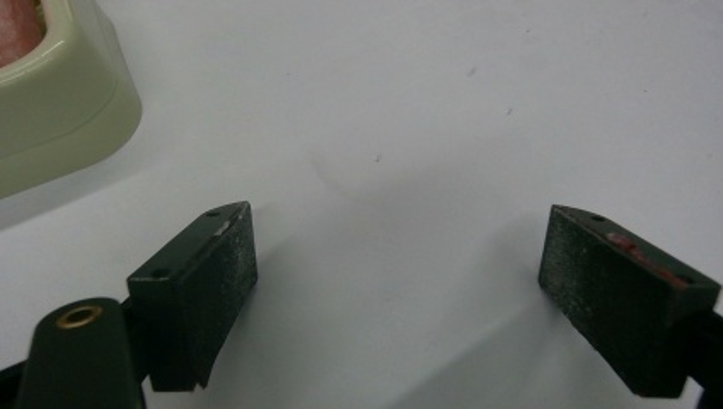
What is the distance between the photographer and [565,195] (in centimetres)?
11.4

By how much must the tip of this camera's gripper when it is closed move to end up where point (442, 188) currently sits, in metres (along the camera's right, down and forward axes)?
(0.015, -0.013, 0.001)

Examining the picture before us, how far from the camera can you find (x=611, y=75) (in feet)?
0.459

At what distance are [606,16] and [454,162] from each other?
0.107m

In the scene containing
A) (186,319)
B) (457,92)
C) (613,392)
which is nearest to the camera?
(186,319)

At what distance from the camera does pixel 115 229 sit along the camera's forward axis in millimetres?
107

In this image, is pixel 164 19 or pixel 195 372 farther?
pixel 164 19

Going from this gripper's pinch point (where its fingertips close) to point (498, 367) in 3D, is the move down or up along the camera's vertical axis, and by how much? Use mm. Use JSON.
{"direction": "down", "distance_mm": 33}

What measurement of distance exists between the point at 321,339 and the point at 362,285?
0.057ft

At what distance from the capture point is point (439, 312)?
0.317 ft

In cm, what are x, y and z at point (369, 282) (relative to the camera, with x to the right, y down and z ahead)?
(0.2, 2.1, 10.0)

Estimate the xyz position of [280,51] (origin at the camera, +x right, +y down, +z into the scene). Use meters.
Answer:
(-0.032, -0.060, 0.144)

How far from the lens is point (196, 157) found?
119 mm

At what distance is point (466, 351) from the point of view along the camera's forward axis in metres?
0.092

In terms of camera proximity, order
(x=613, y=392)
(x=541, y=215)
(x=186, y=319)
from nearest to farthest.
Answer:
1. (x=186, y=319)
2. (x=613, y=392)
3. (x=541, y=215)

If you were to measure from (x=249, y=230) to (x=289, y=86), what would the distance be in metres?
0.067

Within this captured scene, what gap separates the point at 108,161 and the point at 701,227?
18.5 centimetres

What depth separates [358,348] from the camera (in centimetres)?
9.2

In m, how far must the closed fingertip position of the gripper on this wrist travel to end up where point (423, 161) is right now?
0.025

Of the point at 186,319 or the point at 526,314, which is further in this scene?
the point at 526,314

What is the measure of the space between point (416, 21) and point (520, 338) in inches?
5.00

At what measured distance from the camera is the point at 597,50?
147mm

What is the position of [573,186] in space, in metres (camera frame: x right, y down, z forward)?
(0.067, -0.006, 0.116)

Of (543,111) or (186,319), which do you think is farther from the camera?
(543,111)

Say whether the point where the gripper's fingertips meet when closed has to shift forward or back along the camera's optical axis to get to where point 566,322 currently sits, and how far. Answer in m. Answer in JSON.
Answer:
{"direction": "back", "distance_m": 0.018}

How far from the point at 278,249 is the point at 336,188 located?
0.084 feet

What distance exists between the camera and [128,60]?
14.0cm
